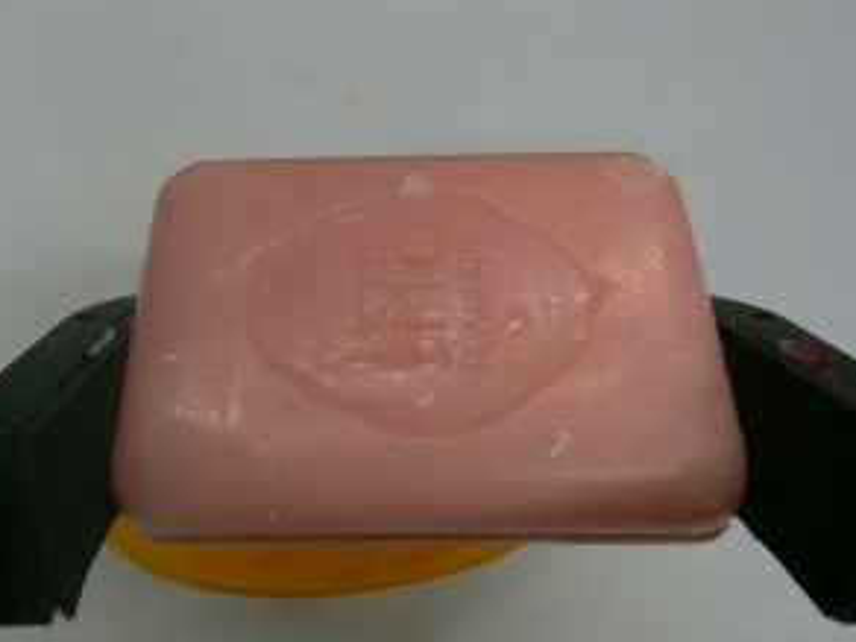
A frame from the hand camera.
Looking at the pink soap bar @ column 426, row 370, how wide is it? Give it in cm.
About 5 cm.
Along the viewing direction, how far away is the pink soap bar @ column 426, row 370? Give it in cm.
About 7 cm.
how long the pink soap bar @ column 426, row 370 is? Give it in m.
About 0.07 m.
